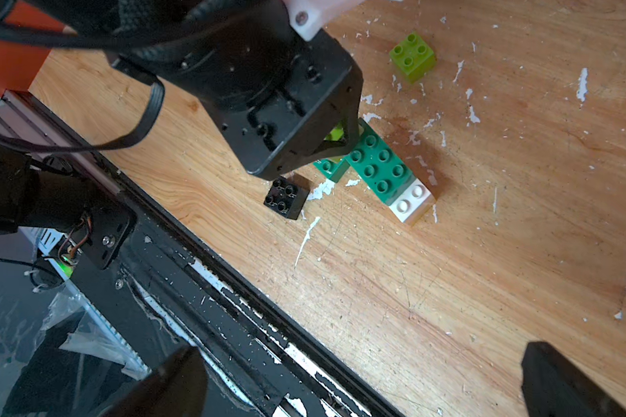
The loose lime brick — how wide is it in reality, in millimetres?
Answer: Roughly 35 mm.
